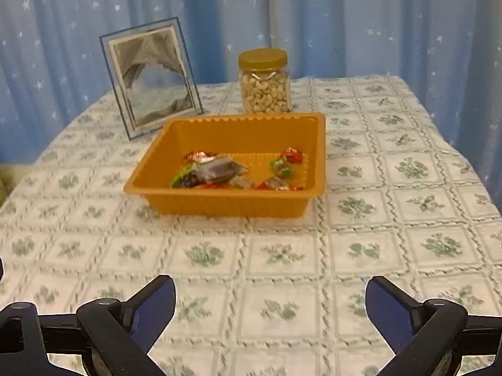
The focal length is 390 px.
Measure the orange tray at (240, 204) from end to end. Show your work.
Real size ≈ 27.2 cm
Endpoints: (138, 163), (325, 165)
Apparent size = sqrt((325 - 138)^2 + (165 - 163)^2) = 187 px
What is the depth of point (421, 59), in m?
1.000
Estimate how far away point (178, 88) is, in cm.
77.2
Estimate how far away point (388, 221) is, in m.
0.499
